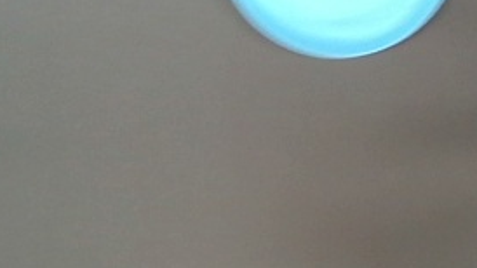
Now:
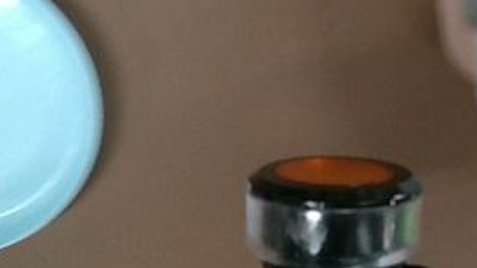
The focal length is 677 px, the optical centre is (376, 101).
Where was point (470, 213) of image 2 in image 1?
out of view
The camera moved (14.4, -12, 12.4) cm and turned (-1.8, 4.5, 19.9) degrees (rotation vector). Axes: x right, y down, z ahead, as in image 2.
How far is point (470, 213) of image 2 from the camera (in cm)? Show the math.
In image 1: out of view, so can't triangulate
Estimated depth ≈ 49.7 cm
